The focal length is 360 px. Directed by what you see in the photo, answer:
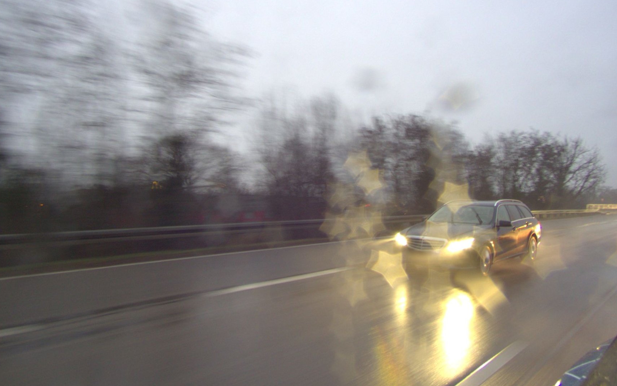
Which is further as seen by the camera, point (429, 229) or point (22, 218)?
point (22, 218)

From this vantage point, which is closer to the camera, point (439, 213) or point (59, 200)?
point (439, 213)

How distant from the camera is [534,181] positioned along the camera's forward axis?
39272 mm

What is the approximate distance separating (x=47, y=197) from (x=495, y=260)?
36.1 feet

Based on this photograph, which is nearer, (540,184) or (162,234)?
(162,234)

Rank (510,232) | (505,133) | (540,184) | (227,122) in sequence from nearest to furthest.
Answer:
(510,232)
(227,122)
(505,133)
(540,184)

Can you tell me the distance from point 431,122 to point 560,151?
2553 cm

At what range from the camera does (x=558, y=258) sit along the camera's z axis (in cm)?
921

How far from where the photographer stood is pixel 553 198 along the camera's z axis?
41115 millimetres

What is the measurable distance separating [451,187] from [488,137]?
33.6 ft

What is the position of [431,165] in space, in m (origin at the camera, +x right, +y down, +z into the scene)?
(8.04, -1.75, 23.90)

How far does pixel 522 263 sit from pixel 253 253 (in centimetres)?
646

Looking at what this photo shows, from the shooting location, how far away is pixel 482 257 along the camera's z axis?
22.4 ft

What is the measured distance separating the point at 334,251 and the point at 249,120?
8329 millimetres

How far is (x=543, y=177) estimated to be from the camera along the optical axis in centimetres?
4278

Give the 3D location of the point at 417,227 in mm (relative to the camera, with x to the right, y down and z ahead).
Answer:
(2226, 683, 7492)

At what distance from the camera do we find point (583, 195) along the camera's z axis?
175 feet

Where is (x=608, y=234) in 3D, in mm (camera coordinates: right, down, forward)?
(12638, 1691, 15764)

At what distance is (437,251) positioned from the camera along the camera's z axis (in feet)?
23.8

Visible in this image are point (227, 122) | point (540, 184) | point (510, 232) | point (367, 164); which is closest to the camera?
point (510, 232)

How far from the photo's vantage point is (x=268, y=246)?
1076 centimetres

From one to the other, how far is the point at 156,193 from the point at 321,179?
9.88 meters

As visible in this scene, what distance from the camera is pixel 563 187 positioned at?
147 feet
